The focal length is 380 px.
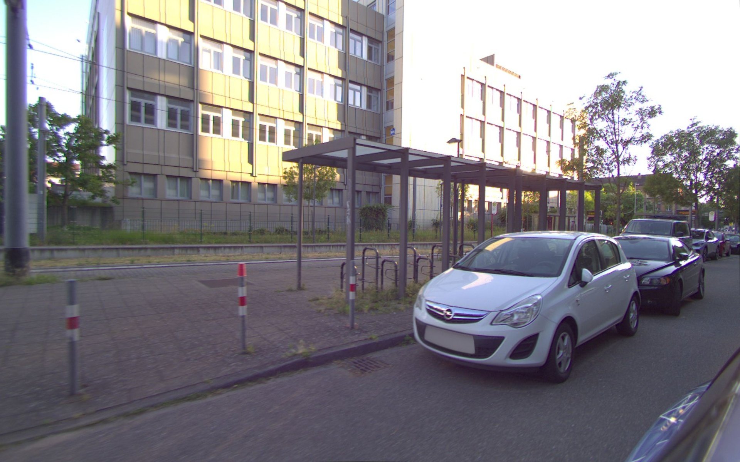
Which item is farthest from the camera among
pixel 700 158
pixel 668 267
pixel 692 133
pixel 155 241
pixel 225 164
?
pixel 225 164

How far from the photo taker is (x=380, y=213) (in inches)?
1282

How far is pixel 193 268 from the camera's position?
910 centimetres

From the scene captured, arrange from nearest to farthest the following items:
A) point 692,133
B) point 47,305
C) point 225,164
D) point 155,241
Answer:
point 47,305, point 155,241, point 692,133, point 225,164

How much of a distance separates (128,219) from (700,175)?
32435 mm

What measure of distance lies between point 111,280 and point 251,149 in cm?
2387

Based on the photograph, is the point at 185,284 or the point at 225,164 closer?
the point at 185,284

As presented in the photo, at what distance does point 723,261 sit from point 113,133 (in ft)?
105

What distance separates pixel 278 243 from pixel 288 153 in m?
13.3

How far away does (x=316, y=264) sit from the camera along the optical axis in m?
10.9

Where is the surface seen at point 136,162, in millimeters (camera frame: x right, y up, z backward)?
(-14959, 4054, -25071)

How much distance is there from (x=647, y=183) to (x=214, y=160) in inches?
1144

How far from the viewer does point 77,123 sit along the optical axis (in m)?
21.1

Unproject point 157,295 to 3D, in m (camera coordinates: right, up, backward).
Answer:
(-3.43, -1.10, -6.32)

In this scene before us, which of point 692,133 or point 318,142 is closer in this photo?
point 318,142

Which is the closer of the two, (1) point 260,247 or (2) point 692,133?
(1) point 260,247

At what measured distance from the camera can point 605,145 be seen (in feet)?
50.3

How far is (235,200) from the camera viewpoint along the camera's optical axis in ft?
95.8

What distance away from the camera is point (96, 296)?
6.06 m

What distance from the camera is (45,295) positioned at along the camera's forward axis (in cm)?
605

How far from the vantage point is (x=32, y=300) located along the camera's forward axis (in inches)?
225

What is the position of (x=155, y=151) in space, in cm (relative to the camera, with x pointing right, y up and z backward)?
(-1415, 488, -2581)

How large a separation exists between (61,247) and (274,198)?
18008mm
